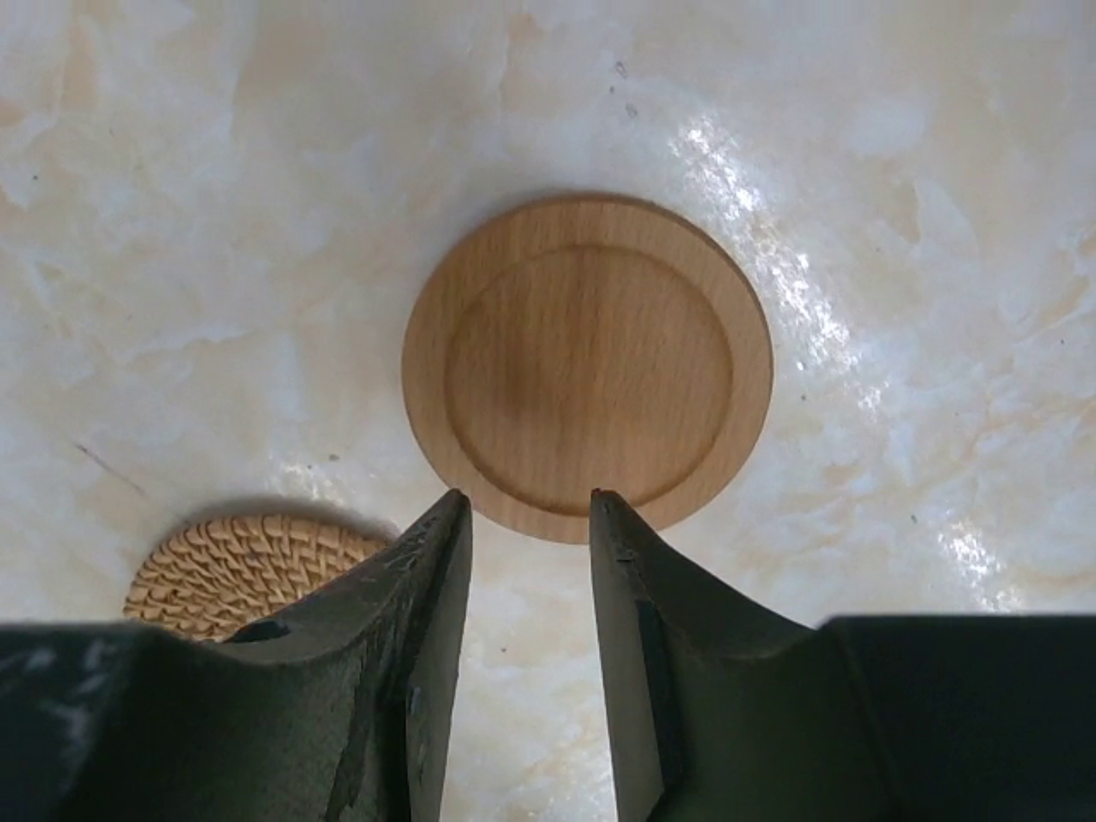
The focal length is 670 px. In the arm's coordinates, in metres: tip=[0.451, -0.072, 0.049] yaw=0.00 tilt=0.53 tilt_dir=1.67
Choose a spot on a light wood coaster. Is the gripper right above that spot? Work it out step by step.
Light wood coaster: pixel (588, 363)
Where the gripper would land: (538, 463)
Error right in the picture ≈ 0.012 m
Error up in the picture ≈ 0.026 m
Picture right, in the arm's axes = (cos(yaw), sin(yaw)) = (cos(0.00), sin(0.00)) = (1.000, 0.000)
Picture up, in the arm's axes = (-sin(yaw), cos(yaw)) = (0.000, 1.000)
Move = error right × picture right + error up × picture up = 0.012 × (1.000, 0.000) + 0.026 × (0.000, 1.000) = (0.012, 0.026) m
Target = tip + move = (0.451, -0.072) + (0.012, 0.026) = (0.463, -0.046) m
Distance to move = √(0.012² + 0.026²) = 0.029 m
Lined up (within 0.02 m)? 0.029 ≥ 0.02, so no
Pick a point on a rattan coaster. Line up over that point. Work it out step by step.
Rattan coaster: pixel (240, 557)
Where the gripper would land: (538, 463)
Error right in the picture ≈ -0.083 m
Error up in the picture ≈ -0.032 m
Picture right, in the arm's axes = (cos(yaw), sin(yaw)) = (cos(0.00), sin(0.00)) = (1.000, 0.000)
Picture up, in the arm's axes = (-sin(yaw), cos(yaw)) = (0.000, 1.000)
Move = error right × picture right + error up × picture up = -0.083 × (1.000, 0.000) + (-0.032) × (0.000, 1.000) = (-0.083, -0.032) m
Target = tip + move = (0.451, -0.072) + (-0.083, -0.032) = (0.368, -0.104) m
Distance to move = √((-0.083)² + (-0.032)²) = 0.089 m
Lined up before the move (within 0.02 m)? 0.089 ≥ 0.02, so no
